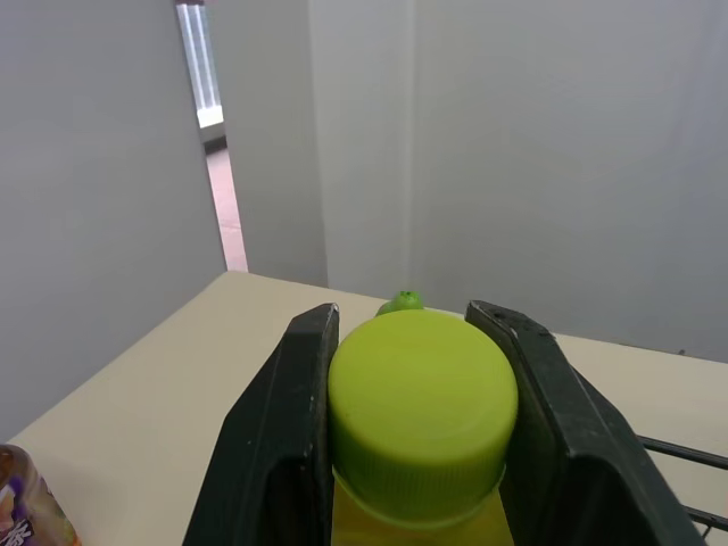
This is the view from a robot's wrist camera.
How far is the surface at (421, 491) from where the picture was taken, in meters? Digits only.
0.06
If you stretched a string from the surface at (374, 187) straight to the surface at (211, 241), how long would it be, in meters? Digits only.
0.34
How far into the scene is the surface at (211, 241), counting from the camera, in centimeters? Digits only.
76
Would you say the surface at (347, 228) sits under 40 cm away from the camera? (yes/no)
no
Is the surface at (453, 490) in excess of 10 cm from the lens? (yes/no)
no
